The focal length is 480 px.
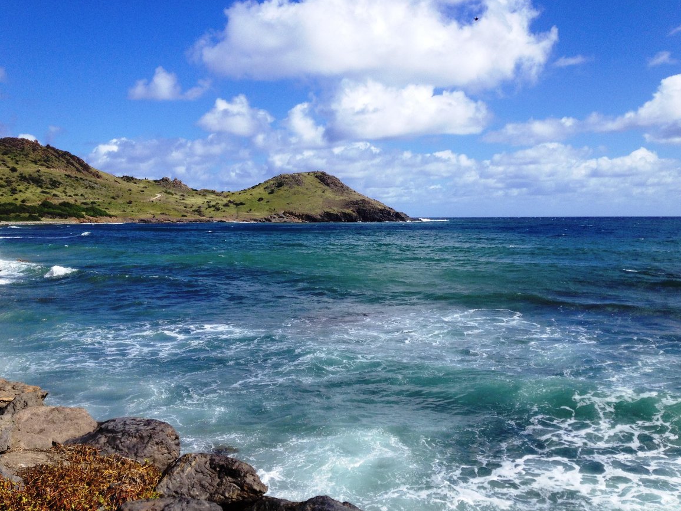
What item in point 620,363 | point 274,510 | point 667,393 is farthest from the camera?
point 620,363

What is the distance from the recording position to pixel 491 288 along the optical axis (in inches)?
1355

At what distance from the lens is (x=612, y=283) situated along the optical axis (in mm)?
35389

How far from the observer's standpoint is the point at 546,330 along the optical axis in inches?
896

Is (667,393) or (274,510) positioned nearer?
(274,510)

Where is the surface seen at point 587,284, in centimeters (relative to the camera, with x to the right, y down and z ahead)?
(1846, 215, 3543)

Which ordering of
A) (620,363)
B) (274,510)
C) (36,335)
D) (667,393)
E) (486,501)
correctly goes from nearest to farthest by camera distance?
1. (274,510)
2. (486,501)
3. (667,393)
4. (620,363)
5. (36,335)

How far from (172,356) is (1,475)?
453 inches

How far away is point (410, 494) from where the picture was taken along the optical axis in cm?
994

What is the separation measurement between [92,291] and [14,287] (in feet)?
18.5

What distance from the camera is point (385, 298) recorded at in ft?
101

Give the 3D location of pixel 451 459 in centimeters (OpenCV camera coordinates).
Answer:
(264, 486, 1129)

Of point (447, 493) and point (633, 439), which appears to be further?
point (633, 439)

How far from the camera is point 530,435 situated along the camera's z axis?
12581 millimetres

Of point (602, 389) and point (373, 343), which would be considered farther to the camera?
point (373, 343)

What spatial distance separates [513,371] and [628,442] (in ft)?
16.4

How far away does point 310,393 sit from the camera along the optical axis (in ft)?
49.7

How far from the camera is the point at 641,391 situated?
14968mm

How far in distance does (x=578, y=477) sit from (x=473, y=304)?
744 inches

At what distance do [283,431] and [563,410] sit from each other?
8.17 metres

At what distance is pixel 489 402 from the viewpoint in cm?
1448

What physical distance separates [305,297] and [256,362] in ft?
42.5

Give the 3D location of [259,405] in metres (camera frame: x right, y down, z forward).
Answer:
(-2.40, 4.48, 14.20)
